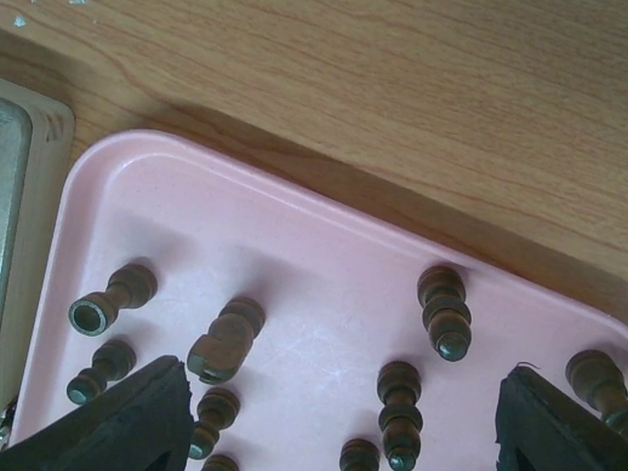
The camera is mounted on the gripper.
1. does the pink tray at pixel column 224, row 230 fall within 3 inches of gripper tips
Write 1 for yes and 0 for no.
0
